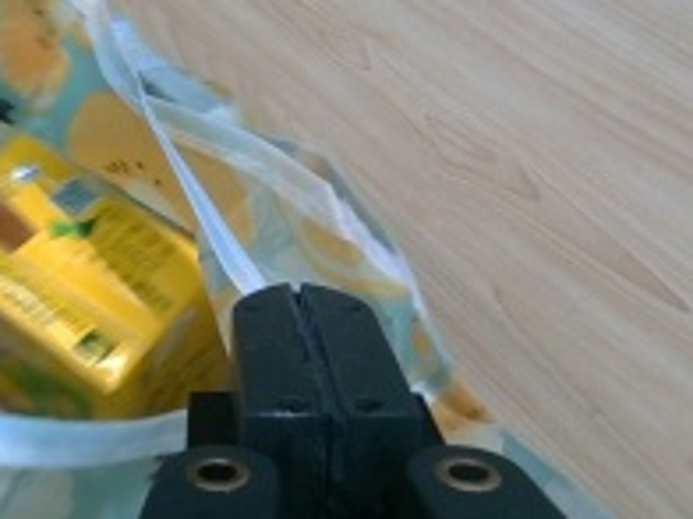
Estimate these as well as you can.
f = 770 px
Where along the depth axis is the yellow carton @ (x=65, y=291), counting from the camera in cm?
Estimated at 15.8 cm.

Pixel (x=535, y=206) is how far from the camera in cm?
Depth: 33.5 cm.

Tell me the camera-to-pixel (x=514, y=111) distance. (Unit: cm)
Its depth is about 36.5 cm.

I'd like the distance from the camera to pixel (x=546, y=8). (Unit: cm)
I'd estimate 40.8 cm.

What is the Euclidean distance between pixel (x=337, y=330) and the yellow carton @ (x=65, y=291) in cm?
Close to 8.1 cm.

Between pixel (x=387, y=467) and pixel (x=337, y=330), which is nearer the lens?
Pixel (x=387, y=467) is closer to the camera.

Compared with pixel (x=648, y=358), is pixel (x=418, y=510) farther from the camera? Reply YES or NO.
NO

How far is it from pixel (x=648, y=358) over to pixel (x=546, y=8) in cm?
About 19.4 cm, straight-line.

